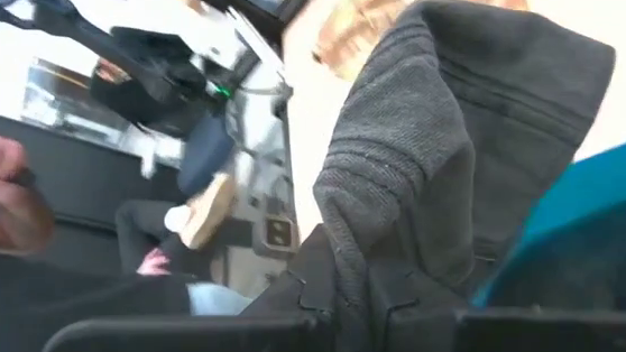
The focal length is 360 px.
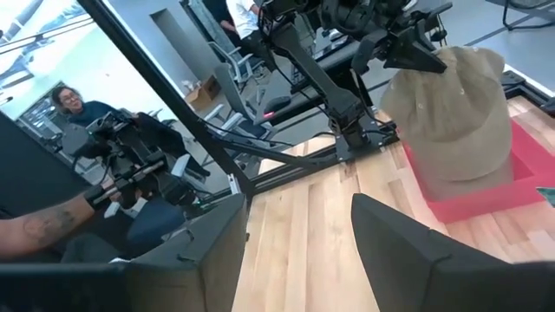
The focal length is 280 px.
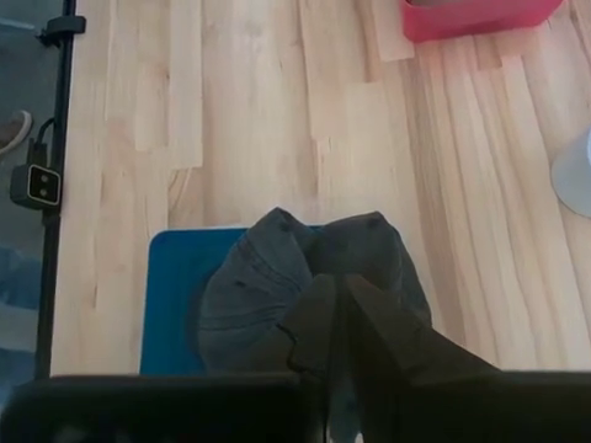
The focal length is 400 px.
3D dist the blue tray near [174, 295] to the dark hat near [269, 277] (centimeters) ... 15.0
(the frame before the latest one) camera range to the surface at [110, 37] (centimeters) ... 63.2
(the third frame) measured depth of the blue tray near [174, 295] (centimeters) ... 40.8
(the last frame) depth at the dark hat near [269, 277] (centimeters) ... 30.5
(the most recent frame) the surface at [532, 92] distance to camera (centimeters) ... 45.4
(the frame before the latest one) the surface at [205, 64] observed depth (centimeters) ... 530.1
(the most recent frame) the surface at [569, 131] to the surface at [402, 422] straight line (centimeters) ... 49.2
